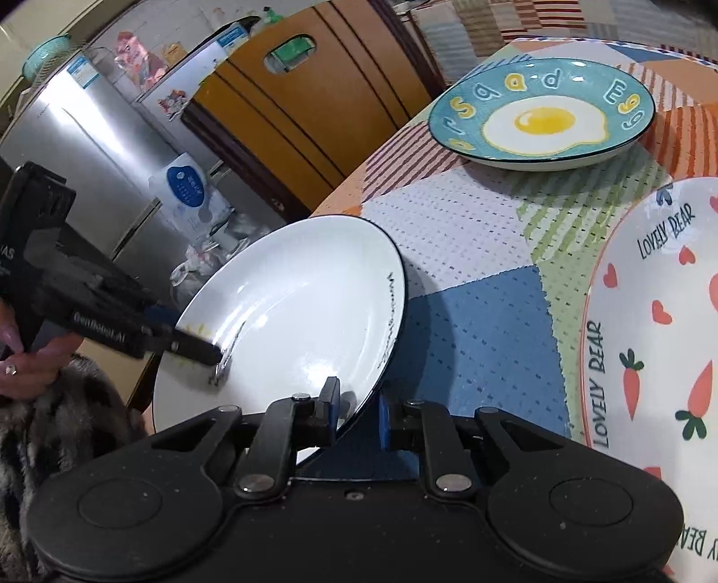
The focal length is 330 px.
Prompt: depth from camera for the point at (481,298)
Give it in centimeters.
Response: Looks like 17.6 centimeters.

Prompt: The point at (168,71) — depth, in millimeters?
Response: Depth: 786 millimeters.

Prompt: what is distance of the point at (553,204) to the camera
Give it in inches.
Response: Approximately 7.1 inches.

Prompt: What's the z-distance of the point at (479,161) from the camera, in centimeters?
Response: Approximately 20.6 centimeters.

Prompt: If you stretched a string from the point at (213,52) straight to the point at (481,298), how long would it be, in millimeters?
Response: Just about 1215 millimeters.

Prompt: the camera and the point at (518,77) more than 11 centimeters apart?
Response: yes

